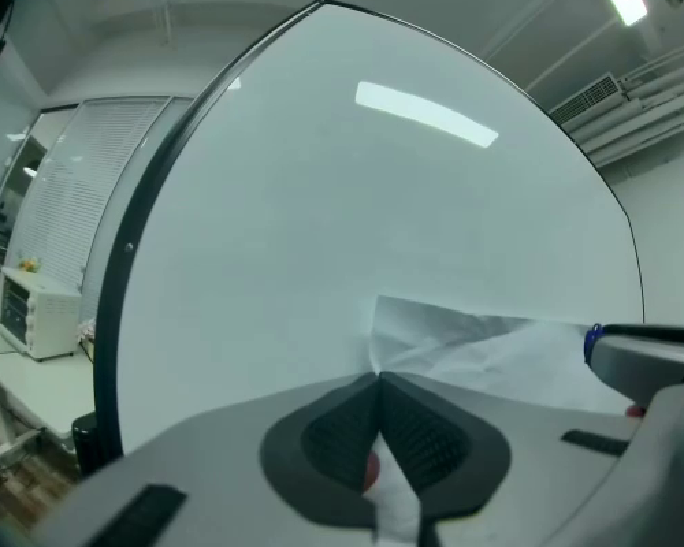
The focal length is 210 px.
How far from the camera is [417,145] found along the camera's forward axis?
12.6 cm

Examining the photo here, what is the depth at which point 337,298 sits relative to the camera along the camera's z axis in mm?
102

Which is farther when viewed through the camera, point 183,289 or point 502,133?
point 502,133

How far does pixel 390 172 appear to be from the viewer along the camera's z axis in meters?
0.12

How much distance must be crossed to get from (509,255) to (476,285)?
4.5 cm

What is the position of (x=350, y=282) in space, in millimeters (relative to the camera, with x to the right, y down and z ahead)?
(4, 4, 103)

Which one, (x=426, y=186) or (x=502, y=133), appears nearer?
(x=426, y=186)

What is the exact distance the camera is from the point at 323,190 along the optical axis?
10.9 cm

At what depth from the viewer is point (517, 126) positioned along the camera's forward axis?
16.3 centimetres

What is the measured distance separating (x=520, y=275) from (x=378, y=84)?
0.636 ft

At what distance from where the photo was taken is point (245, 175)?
105 mm

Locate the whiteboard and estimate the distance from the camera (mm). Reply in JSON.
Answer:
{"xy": [346, 198], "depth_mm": 110}

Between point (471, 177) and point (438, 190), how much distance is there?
0.04 metres

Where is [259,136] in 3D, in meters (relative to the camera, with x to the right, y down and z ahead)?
(-0.052, -0.082, 0.110)

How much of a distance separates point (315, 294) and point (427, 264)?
6.4 centimetres

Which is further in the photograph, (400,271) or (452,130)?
(452,130)

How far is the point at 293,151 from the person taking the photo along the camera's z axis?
0.11 meters

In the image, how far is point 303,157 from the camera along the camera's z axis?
111mm
